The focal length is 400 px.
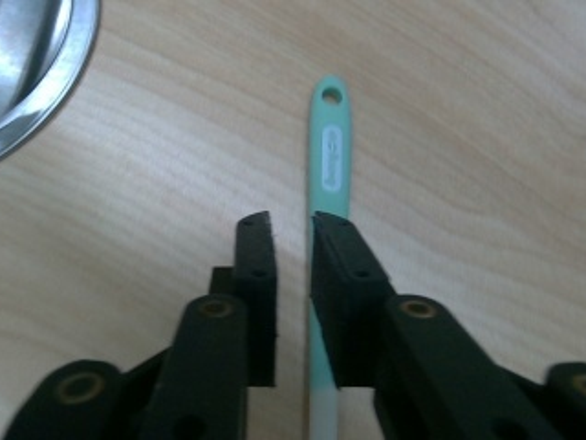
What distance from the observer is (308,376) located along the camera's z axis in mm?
134

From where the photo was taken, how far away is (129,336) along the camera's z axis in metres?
0.129

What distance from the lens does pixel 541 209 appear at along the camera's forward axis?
15.7 cm

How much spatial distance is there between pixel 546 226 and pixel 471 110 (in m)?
0.051

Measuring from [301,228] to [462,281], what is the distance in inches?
2.39

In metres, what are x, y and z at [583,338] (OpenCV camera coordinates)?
(0.102, 0.042, 0.150)

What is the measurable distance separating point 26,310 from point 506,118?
0.189 meters

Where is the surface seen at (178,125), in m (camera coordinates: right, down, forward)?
(-0.043, -0.035, 0.144)

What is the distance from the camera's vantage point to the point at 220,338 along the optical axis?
61 mm

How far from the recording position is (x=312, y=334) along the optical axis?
0.135m

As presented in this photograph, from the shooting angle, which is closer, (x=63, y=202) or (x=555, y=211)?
(x=63, y=202)

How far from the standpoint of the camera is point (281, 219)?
0.143m

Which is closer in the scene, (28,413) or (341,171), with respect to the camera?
(28,413)

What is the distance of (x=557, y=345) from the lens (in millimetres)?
148

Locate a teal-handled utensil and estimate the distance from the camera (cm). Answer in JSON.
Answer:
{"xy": [332, 145], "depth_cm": 14.5}

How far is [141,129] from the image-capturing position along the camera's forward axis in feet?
0.466

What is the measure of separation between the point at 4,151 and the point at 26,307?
5.6cm
